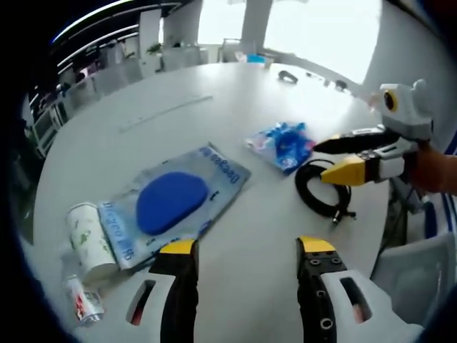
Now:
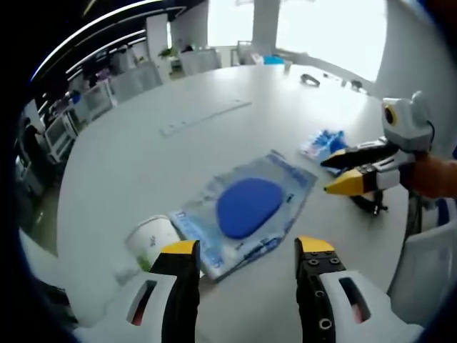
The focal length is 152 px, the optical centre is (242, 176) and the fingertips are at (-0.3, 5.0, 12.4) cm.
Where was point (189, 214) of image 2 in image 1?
[114, 205]
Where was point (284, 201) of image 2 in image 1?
[207, 199]
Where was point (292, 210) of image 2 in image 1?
[212, 210]
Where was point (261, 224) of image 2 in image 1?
[177, 221]
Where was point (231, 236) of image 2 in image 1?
[145, 230]
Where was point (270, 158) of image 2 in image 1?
[204, 151]
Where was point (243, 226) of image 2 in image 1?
[159, 221]
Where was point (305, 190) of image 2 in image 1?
[236, 187]
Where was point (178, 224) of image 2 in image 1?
[103, 213]
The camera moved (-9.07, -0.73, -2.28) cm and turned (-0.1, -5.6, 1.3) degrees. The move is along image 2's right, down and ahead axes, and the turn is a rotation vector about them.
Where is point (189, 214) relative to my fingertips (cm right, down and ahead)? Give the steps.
Match in image 1: (114, 205)
Lens distortion: too large to triangulate
Depth by eye ≈ 19.6 cm
Right of the camera ≈ -7.4 cm
Down from the camera ≈ 5.3 cm
From the fingertips = (right, down, depth) - fingertips = (-7.4, 5.3, 19.6) - (-0.3, 5.0, 12.4) = (-7.1, 0.3, 7.2) cm
Would the fingertips close on that exact spot? no
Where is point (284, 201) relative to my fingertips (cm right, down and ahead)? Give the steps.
Match in image 1: (207, 199)
Lens distortion: small
Corrected for the turn = (207, 199) rotated by (0.1, 5.6, -1.3) degrees = (223, 199)
Disparity in x = 223 - 284 = -61 px
Pixels from centre = 223 - 242 = -19 px
Depth = (focal length × move right - pixels from centre × move ahead) / disparity = (152 × (-9.07) - (-19) × (-2.28)) / (-61) = (-1378.64 - 43.32) / (-61) = -1421.96 / (-61) = 23.3 cm
Right of the camera ≈ 6.6 cm
Down from the camera ≈ 4.1 cm
From the fingertips = (right, down, depth) - fingertips = (6.6, 4.1, 23.3) - (-0.3, 5.0, 12.4) = (6.9, -0.9, 10.9) cm
Would the fingertips close on that exact spot? no
